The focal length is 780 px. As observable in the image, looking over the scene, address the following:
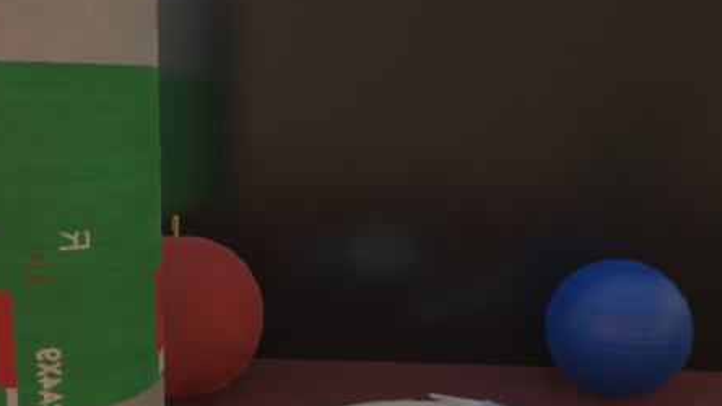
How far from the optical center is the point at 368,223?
0.401 metres

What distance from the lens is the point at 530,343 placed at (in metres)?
0.415

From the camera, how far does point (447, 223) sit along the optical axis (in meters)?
0.403

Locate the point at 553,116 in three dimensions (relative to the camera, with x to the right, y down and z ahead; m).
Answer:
(0.096, -0.043, 0.397)

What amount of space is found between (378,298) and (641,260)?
0.138m

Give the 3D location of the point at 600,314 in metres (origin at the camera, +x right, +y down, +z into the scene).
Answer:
(0.108, 0.050, 0.353)

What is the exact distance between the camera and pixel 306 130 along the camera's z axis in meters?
0.392

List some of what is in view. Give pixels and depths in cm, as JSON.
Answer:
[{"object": "ball", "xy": [618, 328], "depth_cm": 34.8}]

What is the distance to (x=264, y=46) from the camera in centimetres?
38.5

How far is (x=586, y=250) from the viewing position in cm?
40.9

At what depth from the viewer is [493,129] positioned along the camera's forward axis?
0.397 m

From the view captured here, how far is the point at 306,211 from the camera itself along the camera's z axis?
399mm

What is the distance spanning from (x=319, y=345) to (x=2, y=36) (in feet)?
0.791
